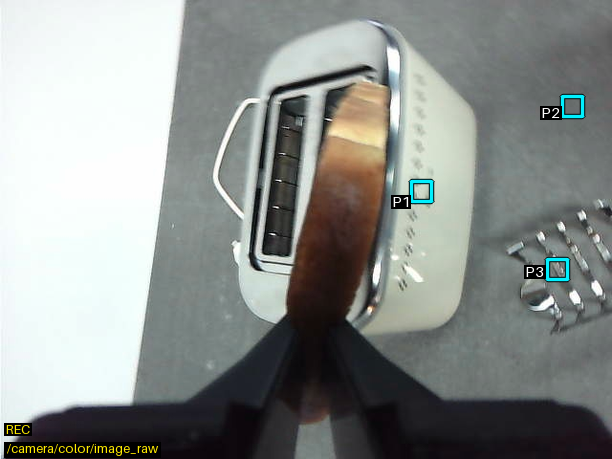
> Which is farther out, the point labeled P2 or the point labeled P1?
the point labeled P2
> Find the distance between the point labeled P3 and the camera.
39.4 centimetres
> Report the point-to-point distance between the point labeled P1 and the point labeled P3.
16.1 centimetres
